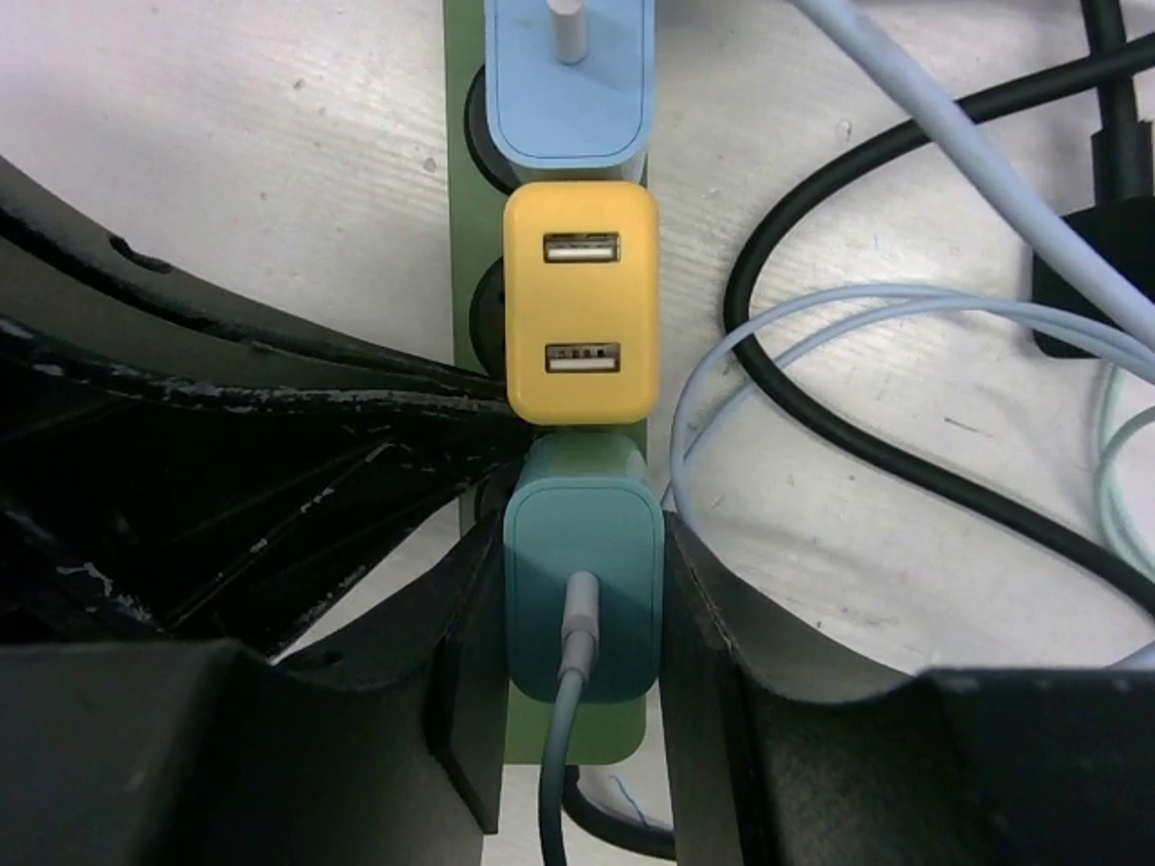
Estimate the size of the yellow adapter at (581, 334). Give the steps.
Physical span ≈ 3.9 cm
Edges: (580, 182), (583, 422)
Apparent span = sqrt((583 - 580)^2 + (422 - 182)^2) = 240 px
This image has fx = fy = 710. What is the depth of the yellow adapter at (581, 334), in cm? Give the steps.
Depth = focal length * physical span / apparent span = 710 * 3.9 / 240 = 11.5 cm
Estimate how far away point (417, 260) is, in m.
0.193
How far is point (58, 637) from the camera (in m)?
0.097
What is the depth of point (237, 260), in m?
0.197
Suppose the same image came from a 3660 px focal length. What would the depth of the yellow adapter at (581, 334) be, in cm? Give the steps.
Depth = focal length * physical span / apparent span = 3660 * 3.9 / 240 = 59.5 cm
